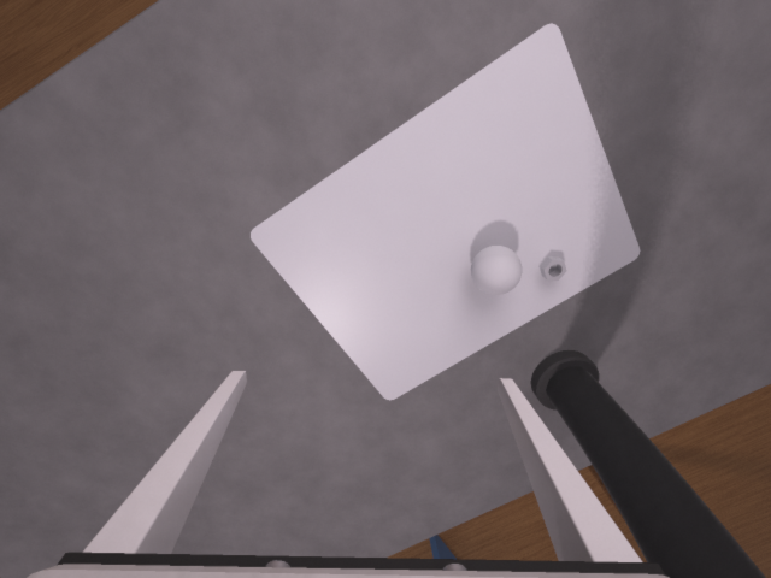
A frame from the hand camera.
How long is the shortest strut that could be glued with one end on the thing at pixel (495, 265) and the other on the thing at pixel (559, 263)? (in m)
0.04 metres

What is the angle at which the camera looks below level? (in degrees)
66°

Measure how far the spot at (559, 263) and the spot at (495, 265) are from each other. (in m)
0.10 metres

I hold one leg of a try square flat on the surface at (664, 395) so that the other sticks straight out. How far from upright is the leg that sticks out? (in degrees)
0°

